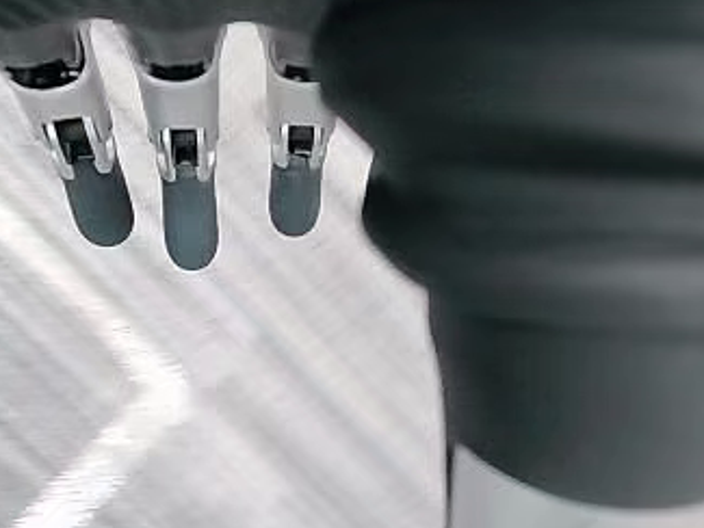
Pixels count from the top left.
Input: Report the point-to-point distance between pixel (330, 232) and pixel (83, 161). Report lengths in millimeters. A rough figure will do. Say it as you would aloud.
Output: five hundred sixty-six millimetres
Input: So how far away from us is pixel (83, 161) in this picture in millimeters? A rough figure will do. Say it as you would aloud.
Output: one hundred forty-three millimetres
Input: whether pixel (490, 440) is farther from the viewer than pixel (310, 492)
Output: no
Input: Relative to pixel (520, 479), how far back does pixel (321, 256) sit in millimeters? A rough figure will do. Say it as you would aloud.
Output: six hundred twenty-seven millimetres
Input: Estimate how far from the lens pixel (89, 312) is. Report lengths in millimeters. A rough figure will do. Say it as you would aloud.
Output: five hundred forty-five millimetres
